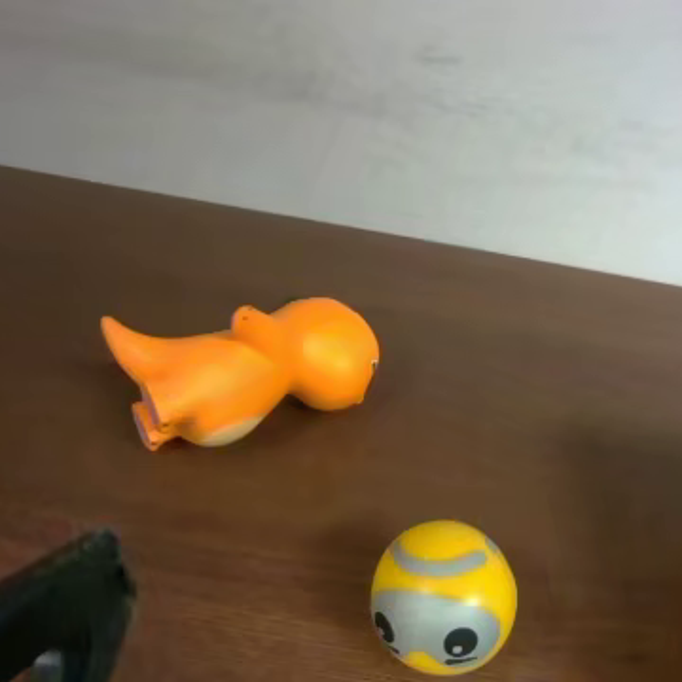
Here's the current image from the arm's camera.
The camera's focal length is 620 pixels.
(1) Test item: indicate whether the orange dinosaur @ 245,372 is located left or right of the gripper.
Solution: left
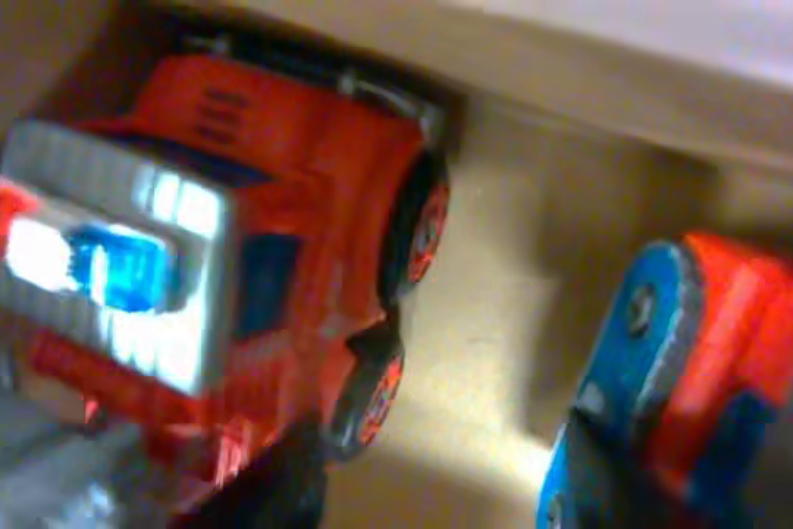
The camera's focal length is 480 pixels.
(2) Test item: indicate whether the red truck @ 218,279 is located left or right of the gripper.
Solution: left
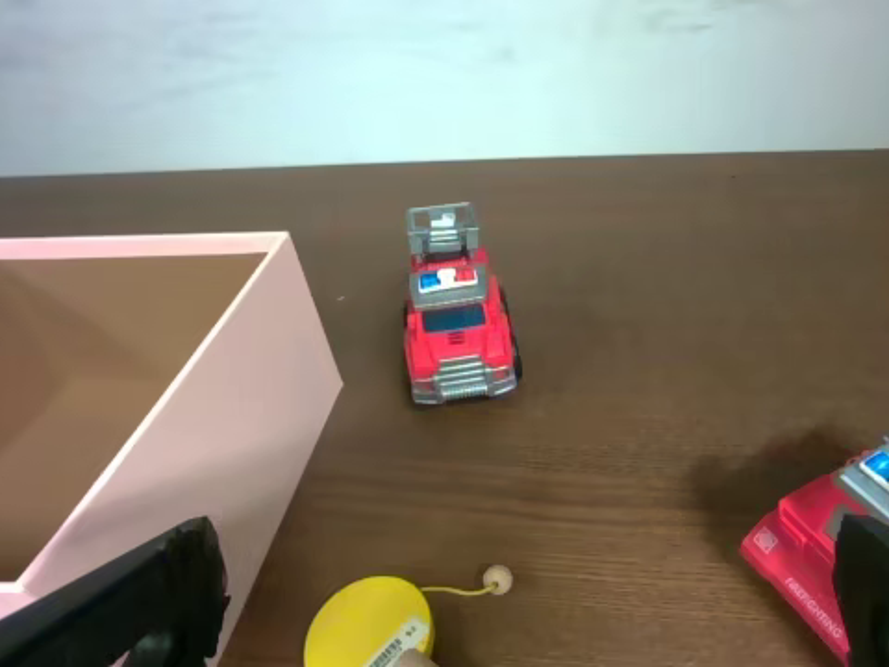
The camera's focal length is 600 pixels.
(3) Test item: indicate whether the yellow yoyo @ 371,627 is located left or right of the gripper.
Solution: left
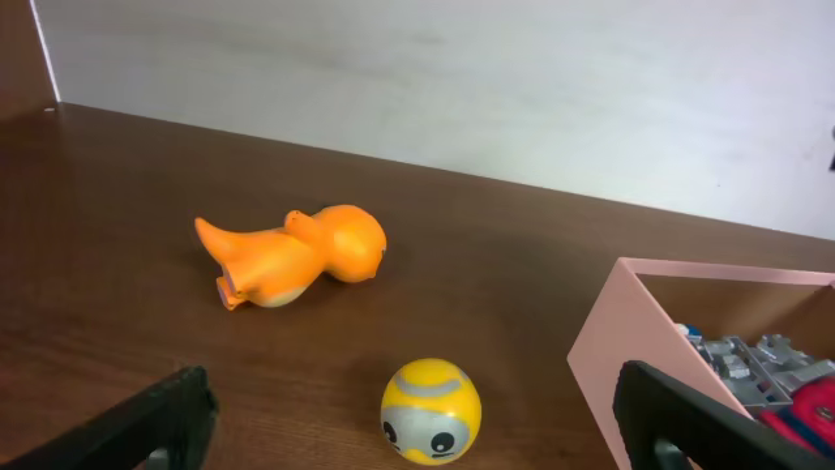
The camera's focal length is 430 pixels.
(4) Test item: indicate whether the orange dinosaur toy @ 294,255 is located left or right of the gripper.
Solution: left
